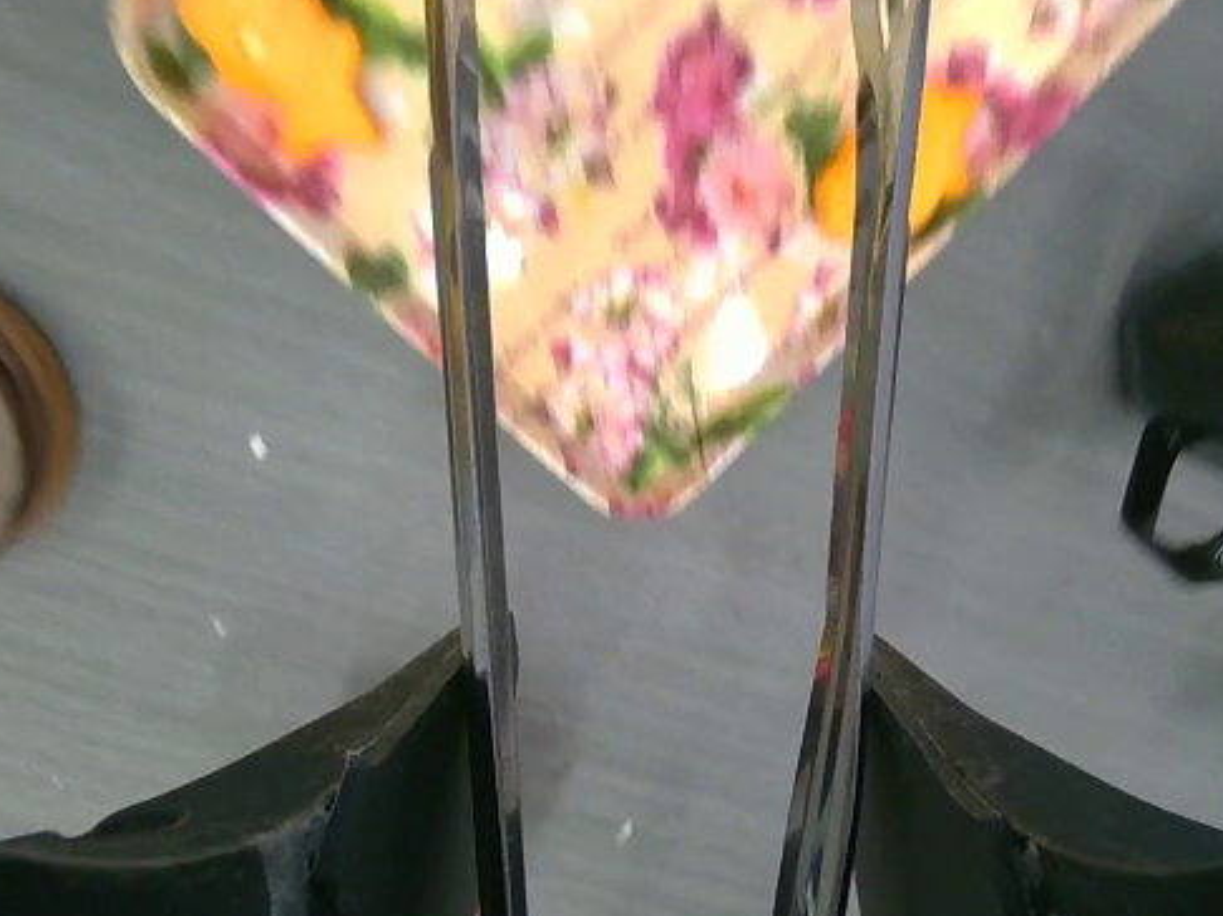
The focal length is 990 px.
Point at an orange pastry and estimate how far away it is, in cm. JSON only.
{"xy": [250, 8], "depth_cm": 26.0}
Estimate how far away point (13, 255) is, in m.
0.284
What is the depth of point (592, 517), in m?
0.332
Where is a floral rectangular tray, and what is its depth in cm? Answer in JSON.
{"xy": [670, 84], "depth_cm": 29.6}
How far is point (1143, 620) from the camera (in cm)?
37.6
